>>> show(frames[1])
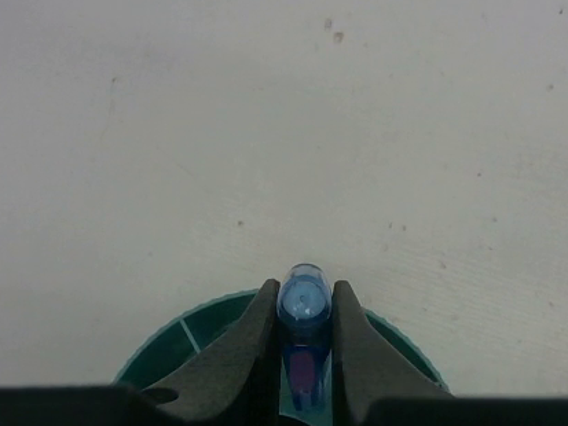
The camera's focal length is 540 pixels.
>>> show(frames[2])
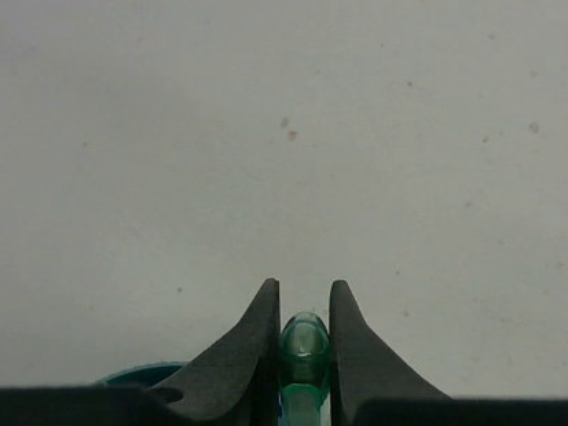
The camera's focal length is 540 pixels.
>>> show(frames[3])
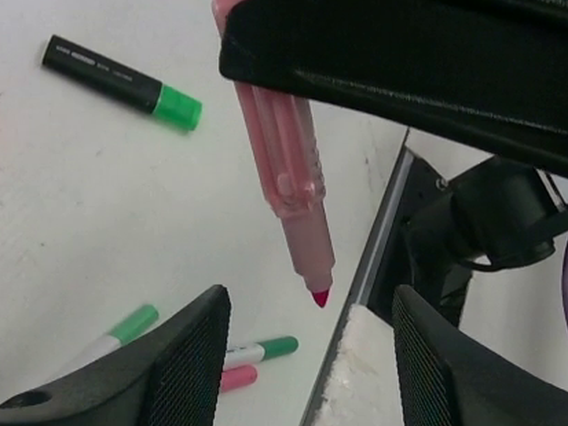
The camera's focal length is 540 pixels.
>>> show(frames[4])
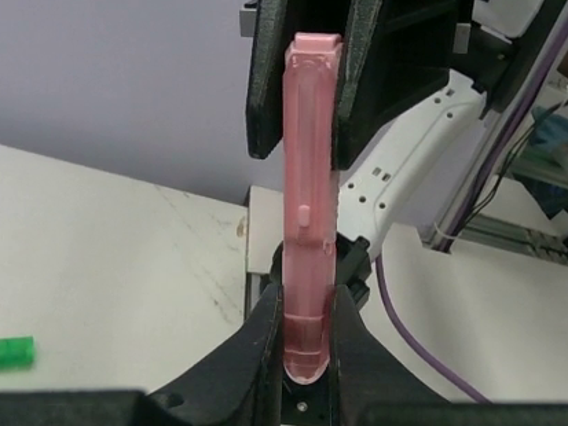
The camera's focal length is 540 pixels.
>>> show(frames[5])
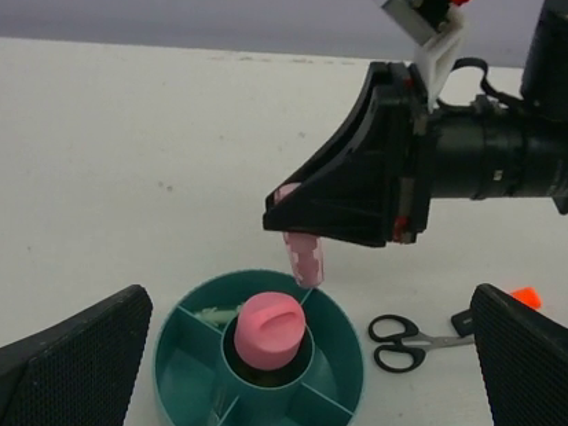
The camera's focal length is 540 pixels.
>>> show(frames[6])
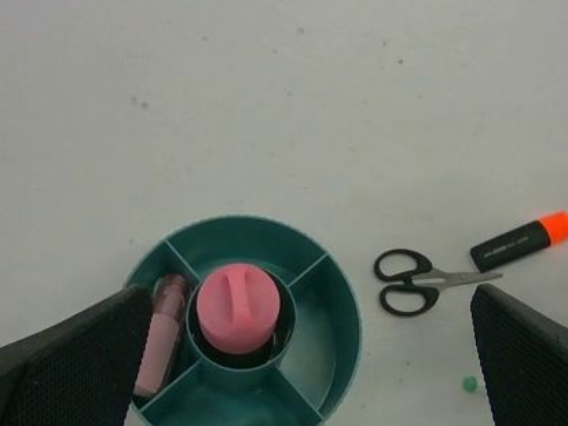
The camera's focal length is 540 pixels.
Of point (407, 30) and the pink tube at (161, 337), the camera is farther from point (407, 30).
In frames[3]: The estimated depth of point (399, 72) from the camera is 94 mm.
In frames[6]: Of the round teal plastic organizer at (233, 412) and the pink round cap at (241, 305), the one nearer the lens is the pink round cap.
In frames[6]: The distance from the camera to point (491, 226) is 480 mm.
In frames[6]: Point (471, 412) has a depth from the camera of 403 mm.
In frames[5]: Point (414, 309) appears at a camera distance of 530 mm.
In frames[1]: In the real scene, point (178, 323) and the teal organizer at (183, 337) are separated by 7 mm, point to point.
